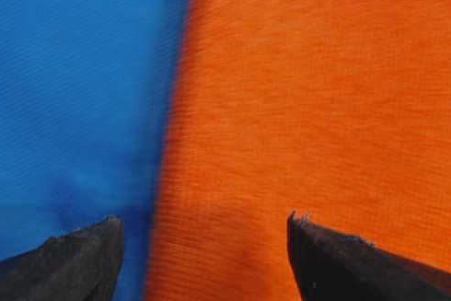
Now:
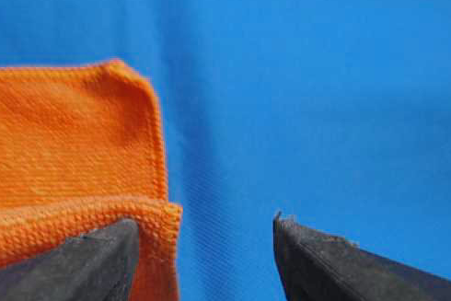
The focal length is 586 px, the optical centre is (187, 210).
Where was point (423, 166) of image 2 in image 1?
out of view
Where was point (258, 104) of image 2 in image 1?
out of view
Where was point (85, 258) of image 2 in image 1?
on the gripper
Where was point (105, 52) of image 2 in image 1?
out of view
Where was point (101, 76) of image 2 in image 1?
out of view
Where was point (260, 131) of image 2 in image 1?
out of view
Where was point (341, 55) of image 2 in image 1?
out of view
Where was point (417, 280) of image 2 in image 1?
on the gripper
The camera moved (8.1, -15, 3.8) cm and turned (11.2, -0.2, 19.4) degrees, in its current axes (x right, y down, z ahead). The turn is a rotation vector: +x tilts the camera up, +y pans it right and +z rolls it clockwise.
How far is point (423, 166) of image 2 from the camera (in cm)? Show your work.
Same point in image 1: out of view, so can't triangulate
Depth by eye ≈ 23.9 cm
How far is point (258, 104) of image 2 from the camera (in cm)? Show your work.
Same point in image 1: out of view, so can't triangulate
Depth by eye ≈ 24.4 cm
